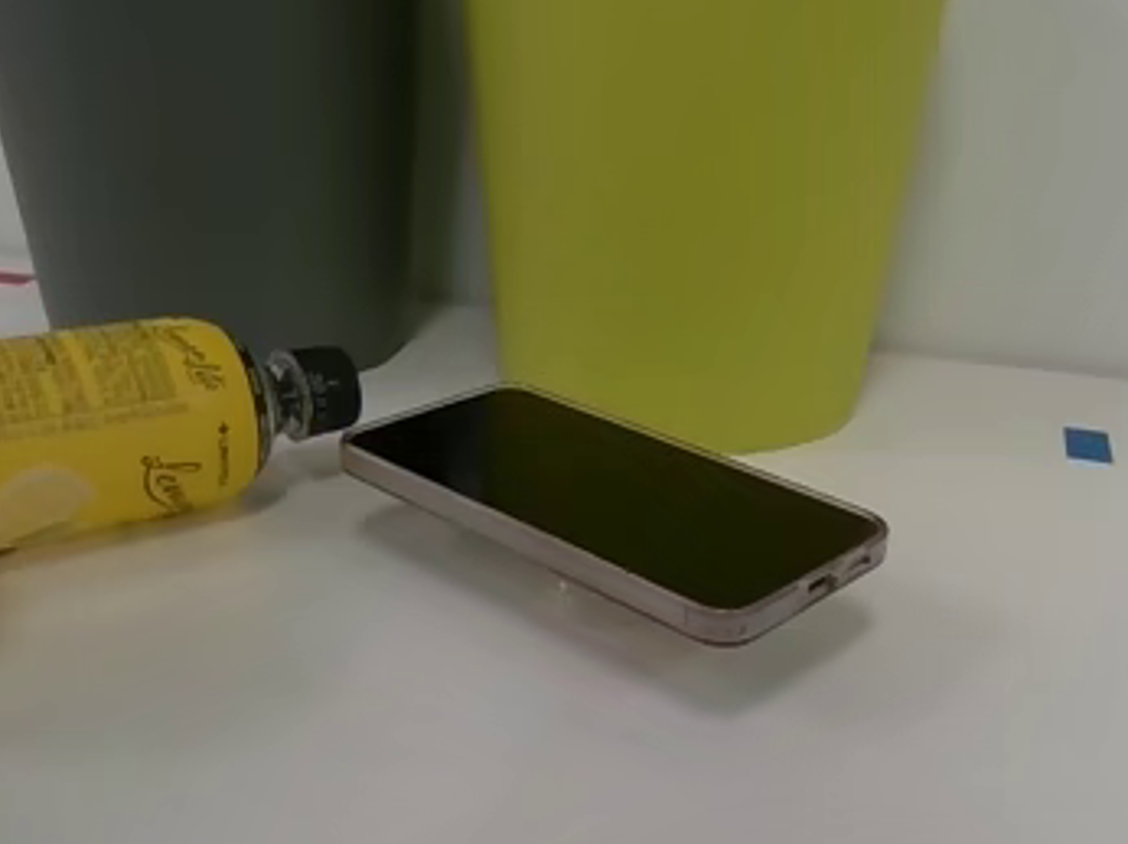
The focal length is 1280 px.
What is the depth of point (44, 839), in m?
0.285
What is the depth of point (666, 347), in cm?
49.9
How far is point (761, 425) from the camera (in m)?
0.525
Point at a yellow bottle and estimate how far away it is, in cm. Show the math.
Position in the image: (66, 431)
Opposite edges: (126, 324), (152, 515)
Apparent span = √((152 - 126)² + (515 - 324)²) = 193 px
Actual span ≈ 6.2 cm
Distance = focal length × actual span / apparent span = 1280 × 6.2 / 193 = 41.1 cm
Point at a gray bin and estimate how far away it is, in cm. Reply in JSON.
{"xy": [187, 40], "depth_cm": 46.8}
